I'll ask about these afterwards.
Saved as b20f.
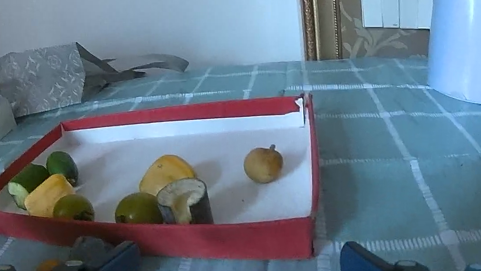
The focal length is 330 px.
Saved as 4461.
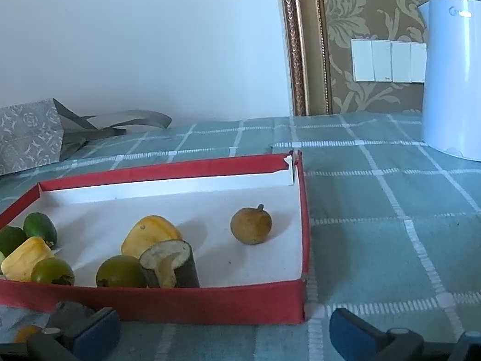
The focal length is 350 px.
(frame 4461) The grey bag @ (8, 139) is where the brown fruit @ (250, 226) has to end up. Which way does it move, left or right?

Left.

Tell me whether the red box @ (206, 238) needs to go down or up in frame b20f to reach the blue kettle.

Up.

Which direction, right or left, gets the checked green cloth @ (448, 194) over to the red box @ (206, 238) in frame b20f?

Left.

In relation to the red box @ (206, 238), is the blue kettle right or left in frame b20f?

Right.

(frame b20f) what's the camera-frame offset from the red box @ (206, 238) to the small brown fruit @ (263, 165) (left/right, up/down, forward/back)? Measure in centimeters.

Right: 3.9 cm; up: 4.4 cm; forward: 6.4 cm.

